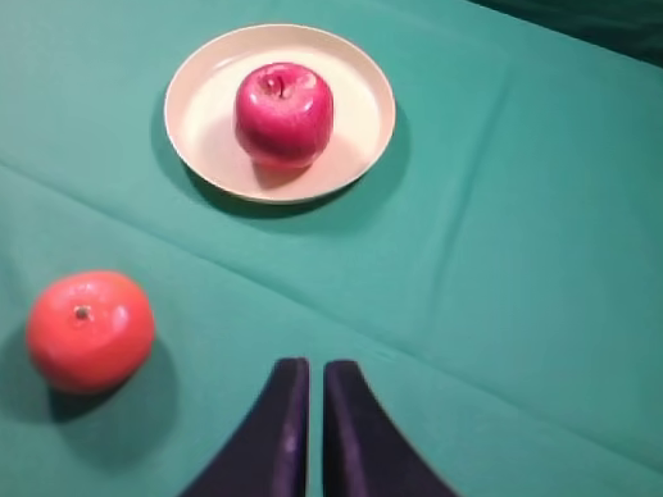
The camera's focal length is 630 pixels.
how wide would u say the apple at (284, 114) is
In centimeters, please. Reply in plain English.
About 7.0 centimetres.

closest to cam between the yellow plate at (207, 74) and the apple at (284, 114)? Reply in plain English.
The apple is the nearer one.

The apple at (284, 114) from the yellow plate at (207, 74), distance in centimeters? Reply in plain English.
~12.9 centimetres

